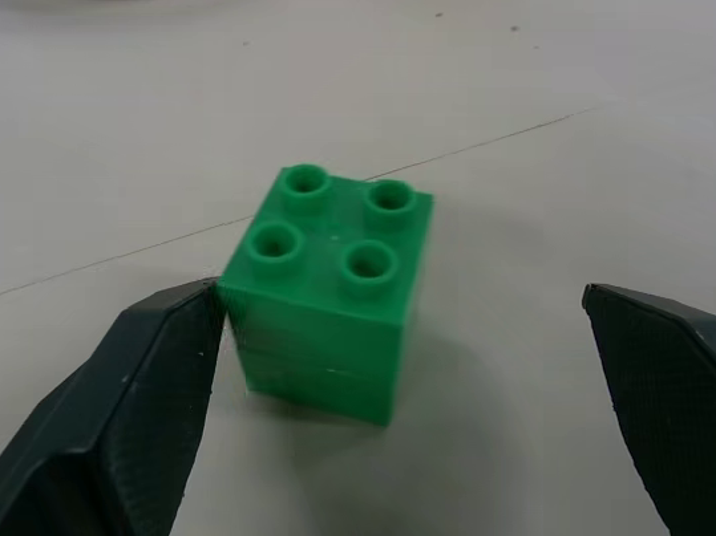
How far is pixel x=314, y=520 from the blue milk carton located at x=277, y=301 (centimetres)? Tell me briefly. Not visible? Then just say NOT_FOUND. NOT_FOUND
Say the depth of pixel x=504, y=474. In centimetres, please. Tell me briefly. 10 centimetres from the camera.
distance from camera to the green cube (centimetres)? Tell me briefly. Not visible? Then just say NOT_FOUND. Estimated at 9 centimetres.
